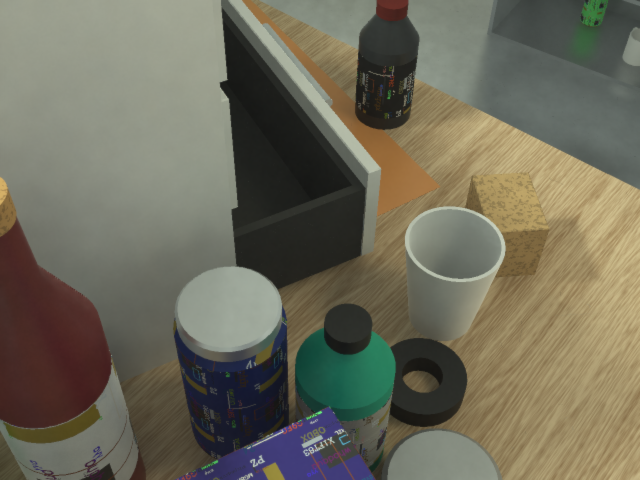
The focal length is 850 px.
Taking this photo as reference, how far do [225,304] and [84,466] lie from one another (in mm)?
132

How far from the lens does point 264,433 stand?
0.607m

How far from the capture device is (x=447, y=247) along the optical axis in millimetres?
708

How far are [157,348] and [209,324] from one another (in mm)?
153

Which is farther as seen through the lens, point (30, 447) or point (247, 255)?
point (247, 255)

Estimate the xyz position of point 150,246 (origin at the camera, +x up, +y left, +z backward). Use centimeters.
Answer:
(-0.4, 11.7, -58.7)

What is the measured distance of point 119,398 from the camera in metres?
0.534

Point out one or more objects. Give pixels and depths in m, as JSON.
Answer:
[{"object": "cup", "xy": [450, 255], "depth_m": 0.713}]

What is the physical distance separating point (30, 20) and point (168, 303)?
0.265 metres

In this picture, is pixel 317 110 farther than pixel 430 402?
Yes

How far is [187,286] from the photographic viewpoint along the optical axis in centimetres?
55.4

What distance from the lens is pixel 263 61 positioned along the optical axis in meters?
0.800

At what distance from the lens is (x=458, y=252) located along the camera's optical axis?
2.325 ft

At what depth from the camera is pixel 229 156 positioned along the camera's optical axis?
1.930 ft

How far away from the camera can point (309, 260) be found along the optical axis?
0.722 meters

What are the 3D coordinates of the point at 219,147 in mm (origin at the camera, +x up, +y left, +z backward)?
(60, 65, -554)

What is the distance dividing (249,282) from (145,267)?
8.8 centimetres

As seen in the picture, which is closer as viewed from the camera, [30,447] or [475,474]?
[30,447]
